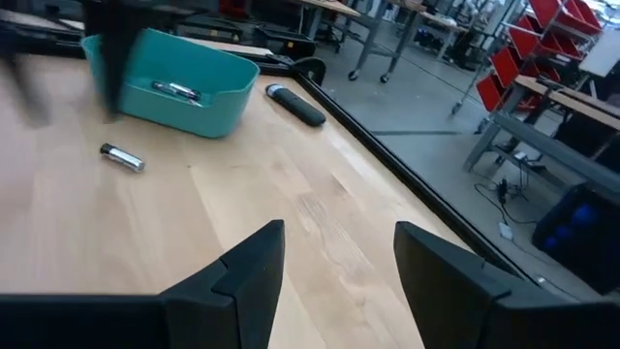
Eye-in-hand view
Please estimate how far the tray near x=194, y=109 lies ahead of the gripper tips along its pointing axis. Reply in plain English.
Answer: In the pointing direction, the distance still to close between the jaws and the tray is 30.1 centimeters.
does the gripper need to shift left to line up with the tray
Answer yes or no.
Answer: yes
